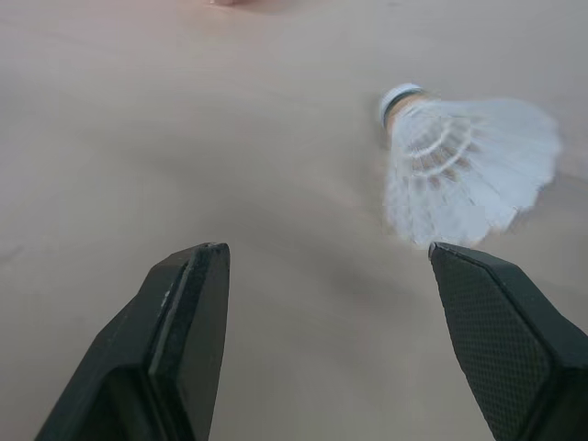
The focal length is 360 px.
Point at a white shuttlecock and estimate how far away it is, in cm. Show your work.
Location: (472, 163)
Edge pixels: (387, 167), (555, 159)
Span in the image = √((555 − 387)² + (167 − 159)²) = 168 px
Physical span ≈ 7.2 cm
Distance from the camera = focal length × physical span / span in the image = 360 × 7.2 / 168 = 15.4 cm
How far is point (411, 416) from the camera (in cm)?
7.9
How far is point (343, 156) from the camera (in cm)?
15.5
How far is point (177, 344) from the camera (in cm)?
5.9
